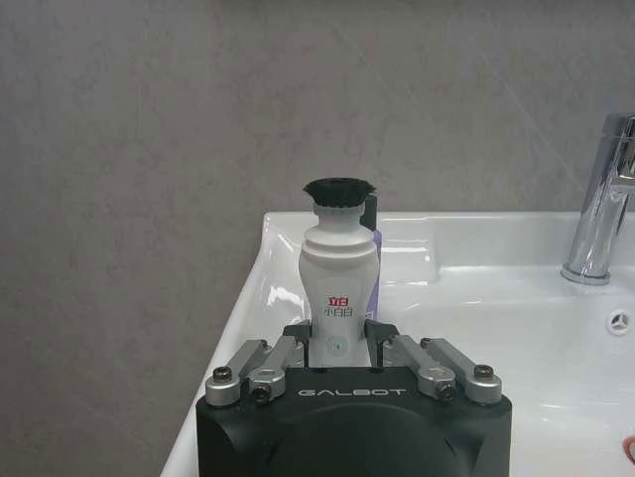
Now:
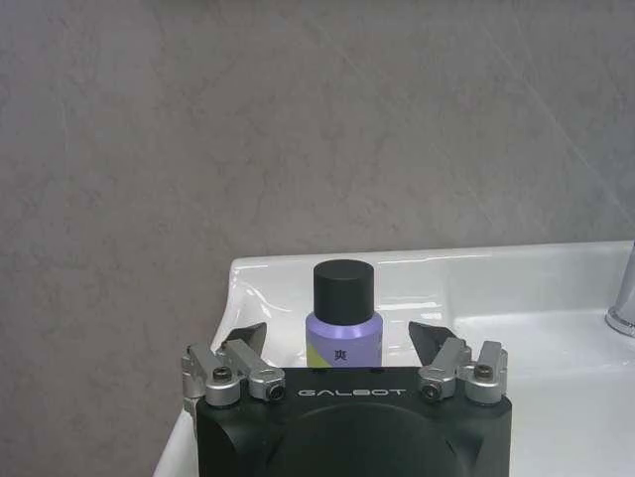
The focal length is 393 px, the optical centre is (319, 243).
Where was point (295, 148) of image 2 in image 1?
[318, 125]
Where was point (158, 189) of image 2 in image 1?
[209, 154]
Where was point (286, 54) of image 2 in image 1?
[315, 51]
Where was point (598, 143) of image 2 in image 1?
[560, 131]
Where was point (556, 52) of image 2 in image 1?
[526, 56]
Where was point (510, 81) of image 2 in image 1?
[490, 79]
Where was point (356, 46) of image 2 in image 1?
[370, 47]
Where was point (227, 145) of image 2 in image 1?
[265, 121]
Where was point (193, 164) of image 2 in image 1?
[238, 135]
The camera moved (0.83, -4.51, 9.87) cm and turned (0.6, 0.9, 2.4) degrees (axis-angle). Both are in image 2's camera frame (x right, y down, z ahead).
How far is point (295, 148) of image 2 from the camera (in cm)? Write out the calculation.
In image 1: (318, 125)
Lens distortion: small
With the camera's turn undone = (318, 125) rotated by (-0.6, -0.9, -2.4) degrees = (307, 130)
Disparity in y = 130 - 148 = -18 px
Pixels from centre = 130 - 243 = -113 px
Depth = (focal length × move down - pixels from centre × move ahead) / disparity = (393 × (-4.51) - (-113) × 9.87) / (-18) = (-1772.43 - (-1115.31)) / (-18) = -657.12 / (-18) = 36.5 cm
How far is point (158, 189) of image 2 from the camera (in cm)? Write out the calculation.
In image 1: (209, 154)
Lens distortion: small
With the camera's turn undone = (209, 154) rotated by (-0.6, -0.9, -2.4) degrees = (199, 163)
Disparity in x = 199 - 158 = 41 px
Pixels from centre = 199 - 319 = -120 px
Depth = (focal length × move right - pixels from centre × move ahead) / disparity = (393 × 0.83 - (-120) × 9.87) / 41 = (326.19 - (-1184.4)) / 41 = 1510.59 / 41 = 36.8 cm
